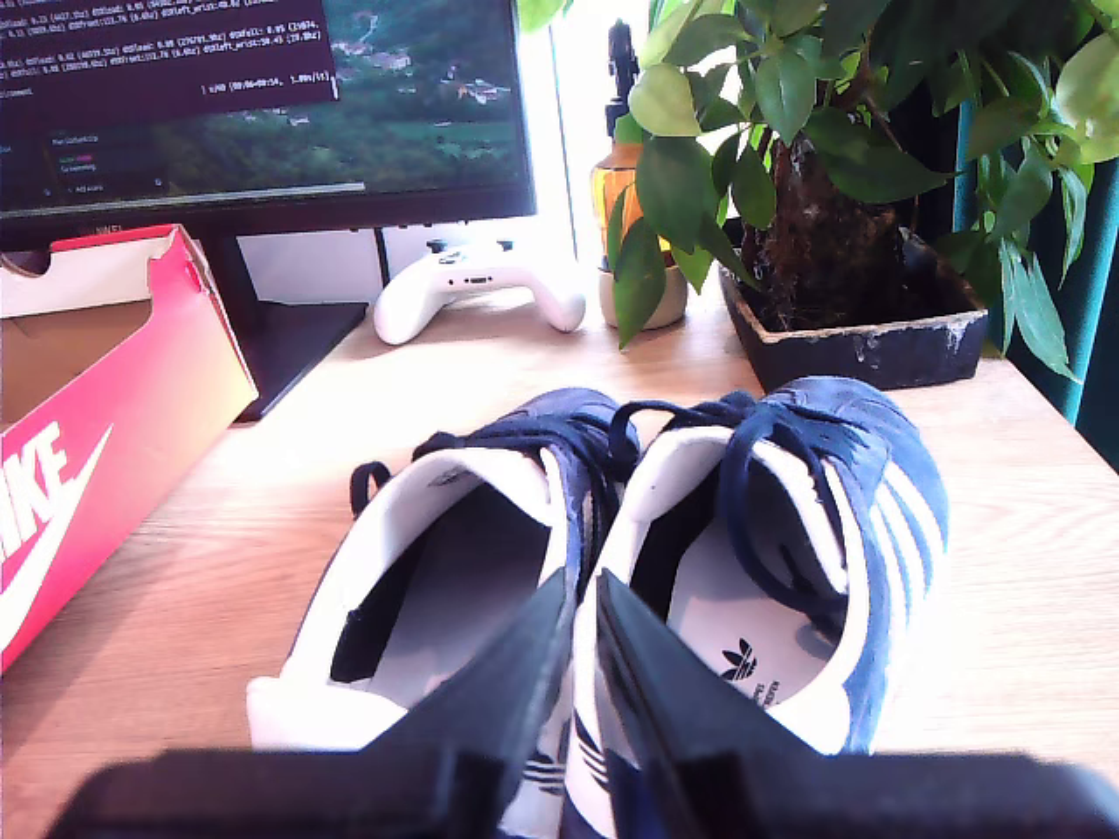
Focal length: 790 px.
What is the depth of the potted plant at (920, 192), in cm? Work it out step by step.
Physical span ≈ 25.7 cm
Edges: (637, 192), (1086, 192)
Span in pixels = 1086 - 637 = 449 px
Depth = focal length × physical span / span in pixels = 790 × 25.7 / 449 = 45.2 cm
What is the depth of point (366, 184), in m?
0.45
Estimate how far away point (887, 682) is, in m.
0.22
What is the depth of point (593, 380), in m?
0.50
